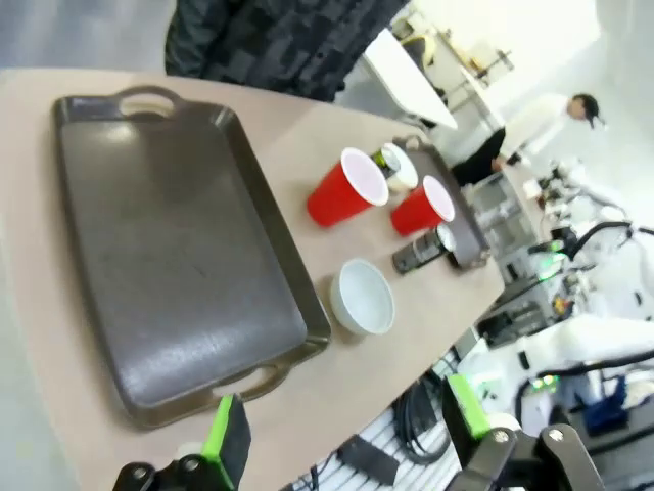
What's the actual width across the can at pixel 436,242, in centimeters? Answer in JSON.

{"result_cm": 4.6}

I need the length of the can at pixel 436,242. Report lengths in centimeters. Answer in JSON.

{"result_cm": 13.0}

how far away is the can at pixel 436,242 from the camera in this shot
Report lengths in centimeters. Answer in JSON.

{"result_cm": 64.4}

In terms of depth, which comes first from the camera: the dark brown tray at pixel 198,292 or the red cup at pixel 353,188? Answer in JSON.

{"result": "dark brown tray"}

